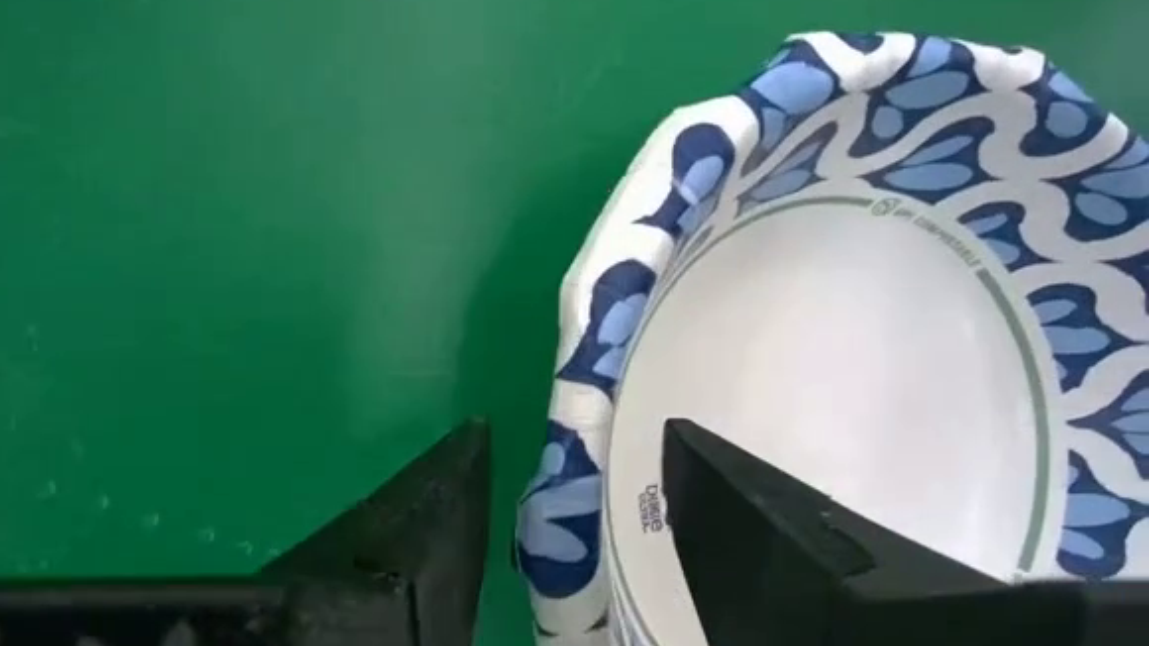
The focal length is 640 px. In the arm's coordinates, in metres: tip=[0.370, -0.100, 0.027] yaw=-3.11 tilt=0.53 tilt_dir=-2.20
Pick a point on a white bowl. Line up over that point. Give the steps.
White bowl: at (860, 270)
Going straight down, the gripper lands at: (580, 445)
Error right in the picture ≈ 0.091 m
Error up in the picture ≈ 0.039 m
Picture right, in the arm's axes = (cos(yaw), sin(yaw)) = (cos(-3.11), sin(-3.11)) = (-1.000, -0.032)
Picture up, in the arm's axes = (-sin(yaw), cos(yaw)) = (0.032, -1.000)
Move = error right × picture right + error up × picture up = 0.091 × (-1.000, -0.032) + 0.039 × (0.032, -1.000) = (-0.090, -0.042) m
Goal = tip + move = (0.370, -0.100) + (-0.090, -0.042) = (0.280, -0.142) m
Distance to move = √((-0.090)² + (-0.042)²) = 0.099 m
Lined up before the move (within 0.02 m)? 0.099 ≥ 0.02, so no
